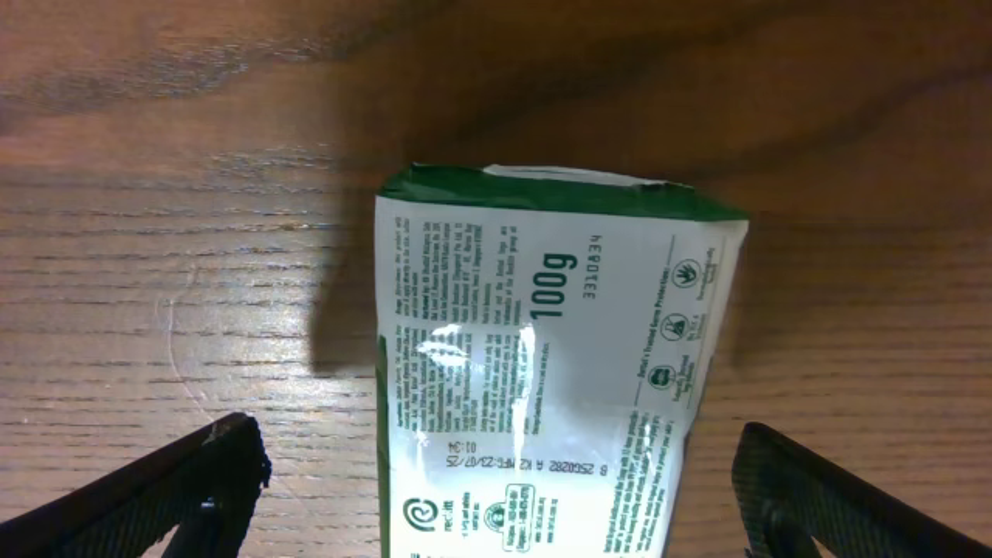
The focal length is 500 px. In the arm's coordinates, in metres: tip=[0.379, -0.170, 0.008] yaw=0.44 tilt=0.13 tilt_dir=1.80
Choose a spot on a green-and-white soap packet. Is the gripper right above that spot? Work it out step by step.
Green-and-white soap packet: at (541, 386)
Where the gripper would land: (490, 461)
Error right in the image ≈ 0.008 m
Error up in the image ≈ 0.022 m
Image right, in the arm's axes = (cos(yaw), sin(yaw)) = (cos(0.44), sin(0.44)) = (0.905, 0.426)
Image up, in the arm's axes = (-sin(yaw), cos(yaw)) = (-0.426, 0.905)
Move = error right * image right + error up * image up = 0.008 * (0.905, 0.426) + 0.022 * (-0.426, 0.905) = (-0.002, 0.023) m
New position = tip + move = (0.379, -0.170) + (-0.002, 0.023) = (0.377, -0.147) m
Length of the move = sqrt((-0.002)^2 + 0.023^2) = 0.023 m
Lined up (within 0.02 m)? 0.023 >= 0.02, so no
